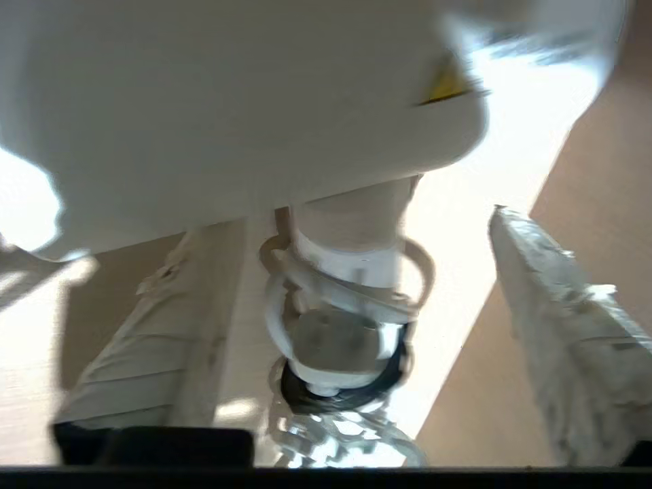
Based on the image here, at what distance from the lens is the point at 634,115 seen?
13.0 centimetres

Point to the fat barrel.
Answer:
[223,123]

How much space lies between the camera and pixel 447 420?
0.216 meters

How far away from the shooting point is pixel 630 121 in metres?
0.131

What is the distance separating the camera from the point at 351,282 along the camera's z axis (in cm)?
12.7

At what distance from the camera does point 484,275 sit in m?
0.178

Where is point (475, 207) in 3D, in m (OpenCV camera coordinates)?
(0.052, -0.013, 0.154)

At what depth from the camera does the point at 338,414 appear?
153 millimetres

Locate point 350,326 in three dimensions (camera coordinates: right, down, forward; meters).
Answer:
(0.007, 0.025, 0.132)

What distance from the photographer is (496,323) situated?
0.627 feet

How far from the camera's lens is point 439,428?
22.3 cm
